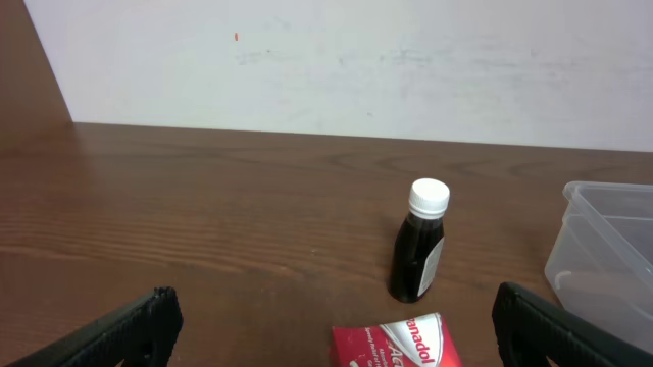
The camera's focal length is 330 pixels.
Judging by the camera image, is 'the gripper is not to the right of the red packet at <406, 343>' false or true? true
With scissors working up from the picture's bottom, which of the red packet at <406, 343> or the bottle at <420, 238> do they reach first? the red packet
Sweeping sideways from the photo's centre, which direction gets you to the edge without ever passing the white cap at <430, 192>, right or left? left
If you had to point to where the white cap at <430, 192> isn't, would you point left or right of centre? left
